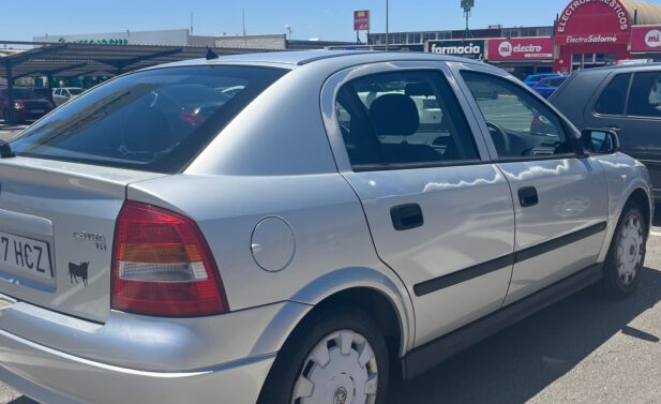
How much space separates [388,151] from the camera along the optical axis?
311 centimetres

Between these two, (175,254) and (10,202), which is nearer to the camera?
(175,254)

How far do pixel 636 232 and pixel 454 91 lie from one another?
2.30 metres

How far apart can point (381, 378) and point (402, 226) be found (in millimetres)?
629

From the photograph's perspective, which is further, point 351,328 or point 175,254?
point 351,328

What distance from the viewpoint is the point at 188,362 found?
2.32 meters

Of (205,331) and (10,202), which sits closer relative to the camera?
(205,331)

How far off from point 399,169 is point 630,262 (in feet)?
8.98

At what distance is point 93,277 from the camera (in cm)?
246

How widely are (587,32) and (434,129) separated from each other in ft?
126

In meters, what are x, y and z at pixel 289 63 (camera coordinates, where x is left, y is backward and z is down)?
(0.17, -3.08, -0.59)

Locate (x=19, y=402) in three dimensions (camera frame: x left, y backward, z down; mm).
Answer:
(1500, -3522, 967)

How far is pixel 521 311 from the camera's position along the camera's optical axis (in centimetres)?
381

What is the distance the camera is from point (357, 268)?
108 inches

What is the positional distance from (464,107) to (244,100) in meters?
1.27

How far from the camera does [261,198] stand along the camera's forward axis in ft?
8.19

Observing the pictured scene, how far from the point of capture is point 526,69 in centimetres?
4841

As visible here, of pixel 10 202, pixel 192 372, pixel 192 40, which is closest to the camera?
pixel 192 372

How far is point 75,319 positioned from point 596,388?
2.57 meters

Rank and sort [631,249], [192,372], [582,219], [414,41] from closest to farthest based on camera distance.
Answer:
[192,372], [582,219], [631,249], [414,41]

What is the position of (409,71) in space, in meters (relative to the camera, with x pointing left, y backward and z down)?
(-0.38, -3.46, -0.63)

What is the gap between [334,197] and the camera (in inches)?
107

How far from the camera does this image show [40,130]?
337cm
